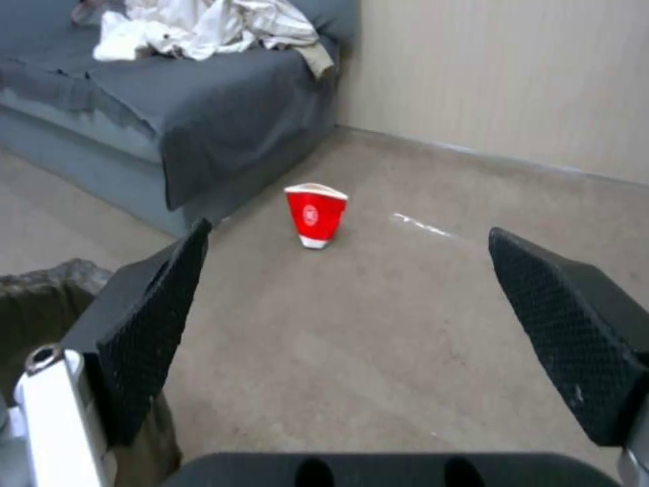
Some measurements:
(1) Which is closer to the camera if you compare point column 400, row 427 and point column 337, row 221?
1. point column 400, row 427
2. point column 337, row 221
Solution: 1.
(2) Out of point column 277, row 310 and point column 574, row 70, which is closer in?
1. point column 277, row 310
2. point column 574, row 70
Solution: 1.
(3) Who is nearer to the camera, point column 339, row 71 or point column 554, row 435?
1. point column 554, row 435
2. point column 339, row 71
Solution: 1.
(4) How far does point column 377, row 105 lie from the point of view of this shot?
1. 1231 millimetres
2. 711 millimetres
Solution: 1.
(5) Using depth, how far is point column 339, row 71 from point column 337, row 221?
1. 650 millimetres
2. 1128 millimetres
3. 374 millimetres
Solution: 1.
